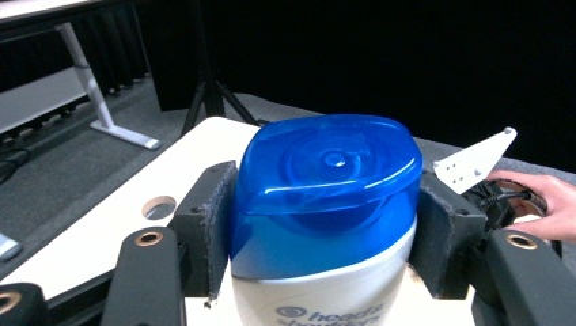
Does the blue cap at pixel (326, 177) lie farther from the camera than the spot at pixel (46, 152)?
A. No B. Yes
A
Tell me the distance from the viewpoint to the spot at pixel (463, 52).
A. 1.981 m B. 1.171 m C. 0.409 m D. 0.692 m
B
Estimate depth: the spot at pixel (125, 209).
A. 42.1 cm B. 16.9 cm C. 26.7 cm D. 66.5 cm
A
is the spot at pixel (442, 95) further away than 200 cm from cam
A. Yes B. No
B
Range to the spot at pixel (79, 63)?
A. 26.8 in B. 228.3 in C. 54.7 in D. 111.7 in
C
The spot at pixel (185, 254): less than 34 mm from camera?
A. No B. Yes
A
